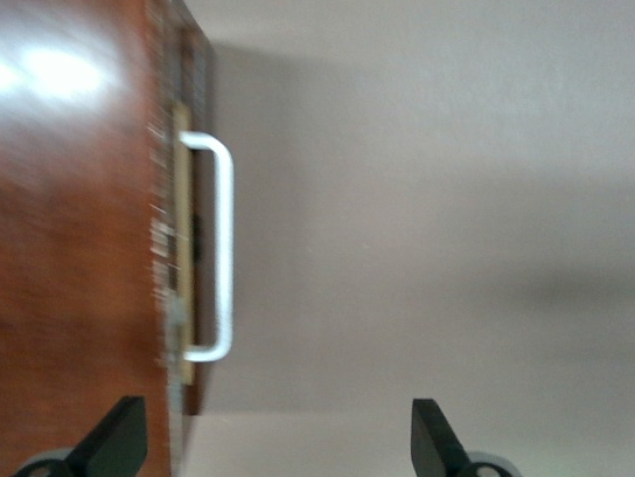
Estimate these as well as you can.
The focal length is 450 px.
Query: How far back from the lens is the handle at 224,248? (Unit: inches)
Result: It's roughly 13.0 inches from the lens.
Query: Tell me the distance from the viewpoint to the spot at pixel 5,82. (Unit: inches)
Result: Roughly 9.4 inches from the viewpoint.
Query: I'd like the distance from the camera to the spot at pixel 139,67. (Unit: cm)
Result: Maybe 24.5 centimeters.
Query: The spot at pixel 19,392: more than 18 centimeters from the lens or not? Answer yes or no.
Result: yes
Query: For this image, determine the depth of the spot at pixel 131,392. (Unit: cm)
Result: Approximately 27.9 centimeters.
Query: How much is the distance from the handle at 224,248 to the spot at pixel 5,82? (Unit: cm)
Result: About 16.2 centimeters.
